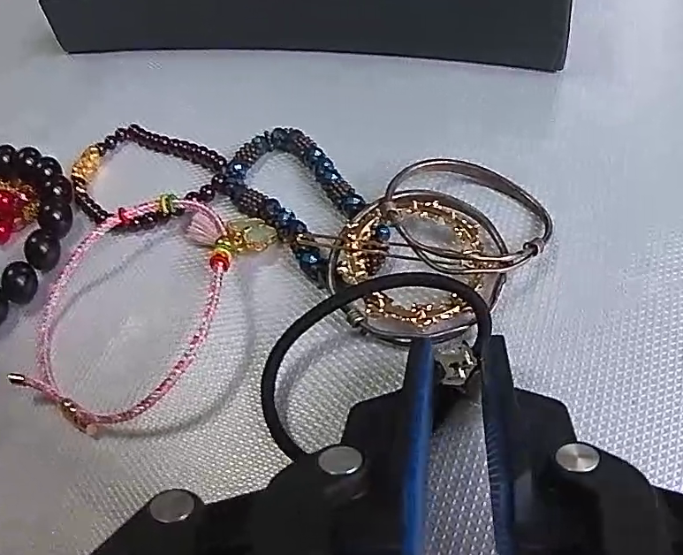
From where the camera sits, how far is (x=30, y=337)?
166 mm

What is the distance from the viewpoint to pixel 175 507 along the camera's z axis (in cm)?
7.0

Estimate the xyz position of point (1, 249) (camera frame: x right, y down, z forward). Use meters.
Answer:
(-0.144, -0.007, 0.195)

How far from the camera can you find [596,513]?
0.06 meters

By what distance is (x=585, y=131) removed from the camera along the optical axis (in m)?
0.17

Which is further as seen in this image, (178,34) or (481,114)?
(178,34)

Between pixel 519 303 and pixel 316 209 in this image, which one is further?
pixel 316 209

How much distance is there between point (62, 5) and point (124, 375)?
23.0cm

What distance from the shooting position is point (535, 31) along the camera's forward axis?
17.8 centimetres

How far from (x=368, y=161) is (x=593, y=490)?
0.14m

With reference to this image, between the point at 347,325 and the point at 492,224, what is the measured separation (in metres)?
0.05

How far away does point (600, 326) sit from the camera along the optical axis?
0.13 meters

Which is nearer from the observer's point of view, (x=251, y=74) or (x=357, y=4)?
(x=357, y=4)

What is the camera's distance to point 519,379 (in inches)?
4.95

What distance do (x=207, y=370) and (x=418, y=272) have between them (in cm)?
6.4

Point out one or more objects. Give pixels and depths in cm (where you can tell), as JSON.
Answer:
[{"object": "black hair tie", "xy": [292, 353]}, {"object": "open dark box", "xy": [318, 17], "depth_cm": 21.0}, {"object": "pink cord bracelet", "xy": [62, 282]}, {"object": "black bead bracelet", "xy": [18, 277]}]

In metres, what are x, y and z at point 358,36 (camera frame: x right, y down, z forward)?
(0.004, -0.100, 0.212)

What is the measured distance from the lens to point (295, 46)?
22.9 cm
